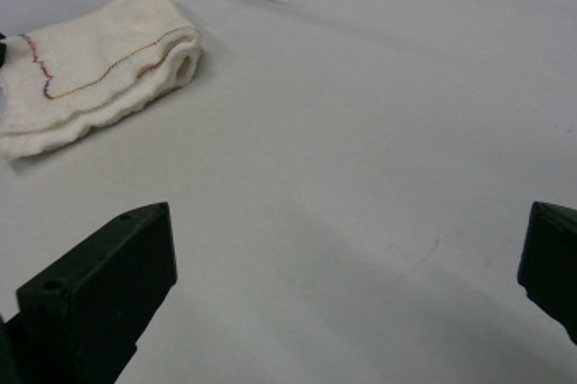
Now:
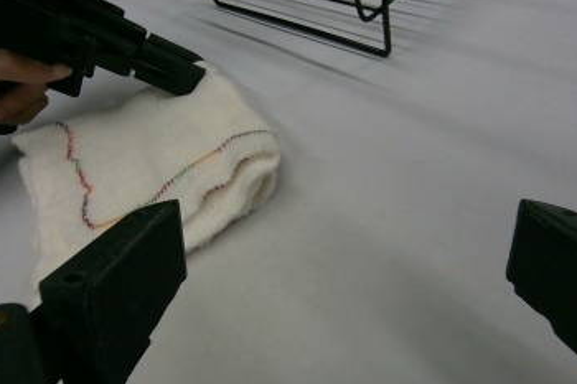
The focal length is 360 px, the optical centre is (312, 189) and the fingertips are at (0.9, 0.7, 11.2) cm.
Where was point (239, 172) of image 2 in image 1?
[168, 54]
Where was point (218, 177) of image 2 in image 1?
[151, 59]
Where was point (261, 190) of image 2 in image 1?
[184, 68]
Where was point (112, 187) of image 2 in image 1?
[69, 73]
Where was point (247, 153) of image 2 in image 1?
[174, 41]
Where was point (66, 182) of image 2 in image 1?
[31, 74]
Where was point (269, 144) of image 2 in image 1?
[191, 33]
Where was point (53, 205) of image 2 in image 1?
[20, 88]
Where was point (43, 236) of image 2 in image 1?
[12, 106]
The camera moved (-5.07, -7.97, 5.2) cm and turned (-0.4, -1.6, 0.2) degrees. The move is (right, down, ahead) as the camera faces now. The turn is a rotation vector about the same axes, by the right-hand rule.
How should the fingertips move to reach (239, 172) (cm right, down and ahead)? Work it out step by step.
In image 1: (168, 54)
Lens distortion: small
Without the rotation = (168, 54) rotated by (0.4, 1.6, -0.2) degrees = (179, 53)
Parallax in y = 53 - 172 = -119 px
Pixels from centre = 53 - 189 = -136 px
Depth = (focal length * move down - pixels from centre * move ahead) / parallax = (360 * (-7.97) - (-136) * 5.2) / (-119) = (-2869.2 - (-707.2)) / (-119) = -2162 / (-119) = 18.2 cm
Right of the camera = (x - centre x) * depth / focal length = (239 - 312) * 18.2 / 360 = -3.7 cm
Down from the camera = (y - centre y) * depth / focal length = (172 - 189) * 18.2 / 360 = -0.9 cm
Offset = (right, down, depth) - fingertips = (-3.7, -0.9, 18.2) - (0.9, 0.7, 11.2) = (-4.6, -1.6, 7.0) cm
Between the fingers? no
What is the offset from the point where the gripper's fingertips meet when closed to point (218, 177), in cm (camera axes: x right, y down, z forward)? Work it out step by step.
In image 1: (151, 59)
Lens distortion: small
Without the rotation = (151, 59) rotated by (0.4, 1.6, -0.2) degrees = (162, 58)
Parallax in y = 58 - 177 = -119 px
Pixels from centre = 58 - 189 = -131 px
Depth = (focal length * move down - pixels from centre * move ahead) / parallax = (360 * (-7.97) - (-131) * 5.2) / (-119) = (-2869.2 - (-681.2)) / (-119) = -2188 / (-119) = 18.4 cm
Right of the camera = (x - centre x) * depth / focal length = (218 - 312) * 18.4 / 360 = -4.8 cm
Down from the camera = (y - centre y) * depth / focal length = (177 - 189) * 18.4 / 360 = -0.6 cm
Offset = (right, down, depth) - fingertips = (-4.8, -0.6, 18.4) - (0.9, 0.7, 11.2) = (-5.7, -1.3, 7.2) cm
Between the fingers? no
